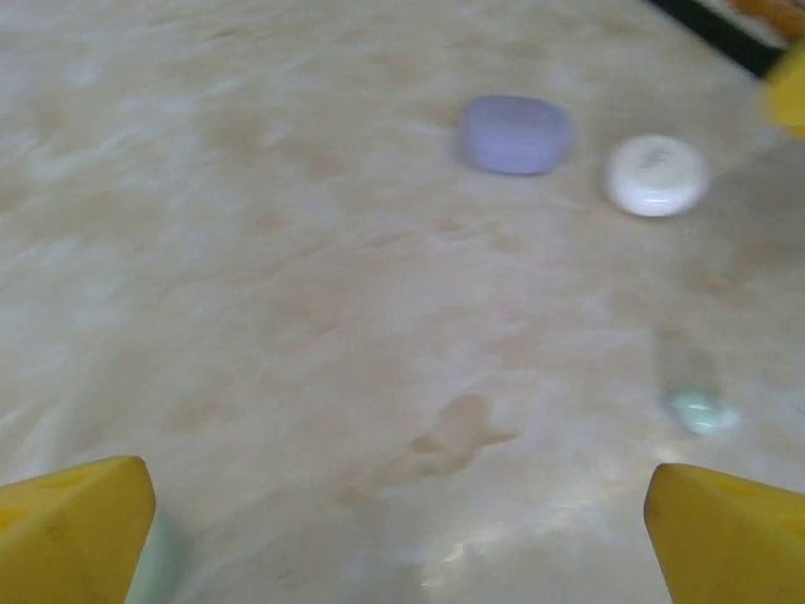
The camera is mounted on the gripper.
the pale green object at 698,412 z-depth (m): 0.21
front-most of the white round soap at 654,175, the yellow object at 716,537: yellow object
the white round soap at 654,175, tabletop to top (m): 0.02
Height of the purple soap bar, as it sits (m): 0.03
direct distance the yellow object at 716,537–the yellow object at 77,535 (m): 0.09
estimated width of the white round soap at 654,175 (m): 0.05
